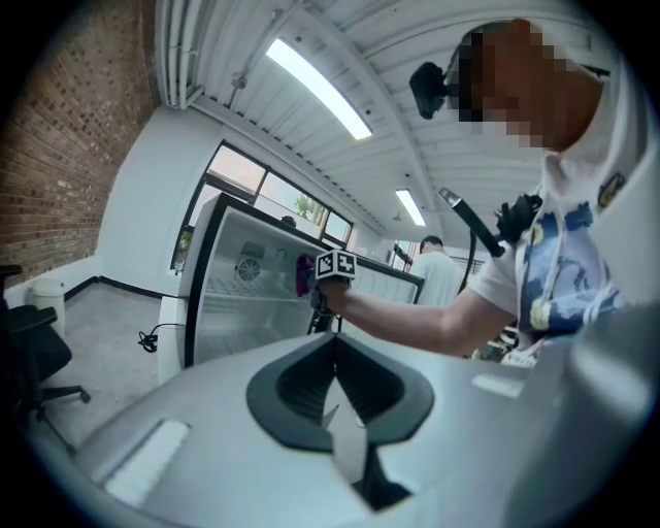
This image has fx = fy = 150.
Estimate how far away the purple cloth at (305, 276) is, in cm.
46.9
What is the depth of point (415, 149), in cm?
139.7
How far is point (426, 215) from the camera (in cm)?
269.0
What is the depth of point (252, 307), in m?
0.549
